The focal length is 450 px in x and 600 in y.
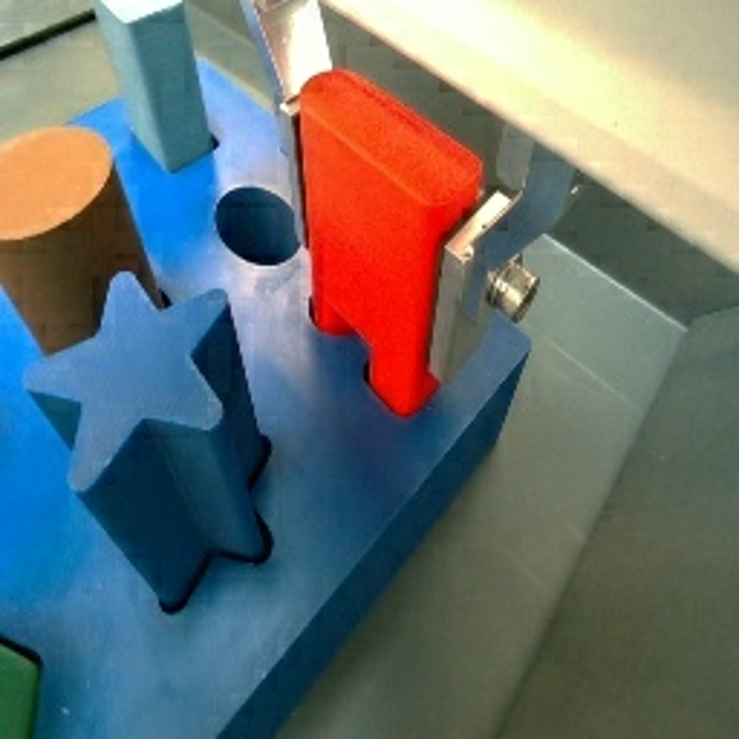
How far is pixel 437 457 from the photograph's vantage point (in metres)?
0.143

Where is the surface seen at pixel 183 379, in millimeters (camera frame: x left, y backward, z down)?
(38, -96, 2)

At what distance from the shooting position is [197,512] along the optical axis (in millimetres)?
112

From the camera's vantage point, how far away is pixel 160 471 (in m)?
0.100

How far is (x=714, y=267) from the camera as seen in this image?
0.220 meters

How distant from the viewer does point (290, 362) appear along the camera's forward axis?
159 mm

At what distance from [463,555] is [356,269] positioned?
100 mm

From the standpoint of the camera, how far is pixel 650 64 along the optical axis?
6.1 cm

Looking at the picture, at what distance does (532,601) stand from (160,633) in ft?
0.429

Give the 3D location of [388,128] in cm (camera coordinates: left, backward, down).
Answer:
(-0.7, -11.2, -4.5)

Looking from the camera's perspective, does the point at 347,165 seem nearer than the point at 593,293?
Yes

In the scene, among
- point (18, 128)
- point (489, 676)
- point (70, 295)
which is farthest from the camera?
point (18, 128)

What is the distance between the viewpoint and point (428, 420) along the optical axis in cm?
15.0

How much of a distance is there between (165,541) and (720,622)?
152 millimetres

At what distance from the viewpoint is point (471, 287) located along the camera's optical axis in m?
0.107

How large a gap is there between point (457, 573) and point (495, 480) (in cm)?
3.6

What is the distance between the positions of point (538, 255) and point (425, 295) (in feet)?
0.567

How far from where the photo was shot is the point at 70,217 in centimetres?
11.8

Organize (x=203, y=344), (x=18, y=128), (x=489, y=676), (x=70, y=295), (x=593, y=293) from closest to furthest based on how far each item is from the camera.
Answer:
1. (x=203, y=344)
2. (x=70, y=295)
3. (x=489, y=676)
4. (x=593, y=293)
5. (x=18, y=128)

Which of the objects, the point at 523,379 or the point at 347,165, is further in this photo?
the point at 523,379

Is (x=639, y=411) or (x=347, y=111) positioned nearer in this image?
(x=347, y=111)

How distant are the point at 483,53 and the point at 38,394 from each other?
10.3cm

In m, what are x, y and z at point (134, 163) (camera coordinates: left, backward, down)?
(0.108, -0.212, -0.074)
